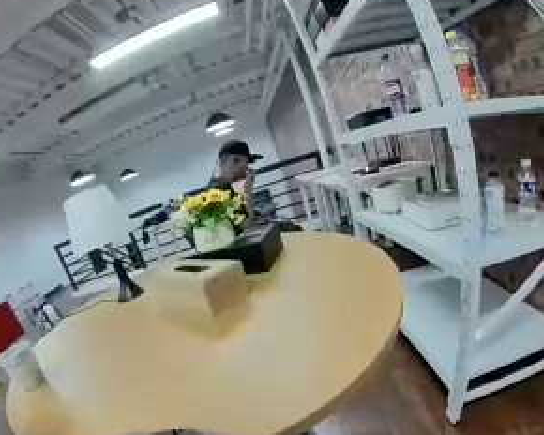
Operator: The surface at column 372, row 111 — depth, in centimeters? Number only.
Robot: 131.9
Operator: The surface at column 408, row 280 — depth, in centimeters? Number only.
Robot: 161.3
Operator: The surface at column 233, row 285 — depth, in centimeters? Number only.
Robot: 58.1
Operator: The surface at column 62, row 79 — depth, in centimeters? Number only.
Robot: 285.8
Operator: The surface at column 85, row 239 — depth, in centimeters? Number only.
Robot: 67.3
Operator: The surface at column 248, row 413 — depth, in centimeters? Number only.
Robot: 27.4
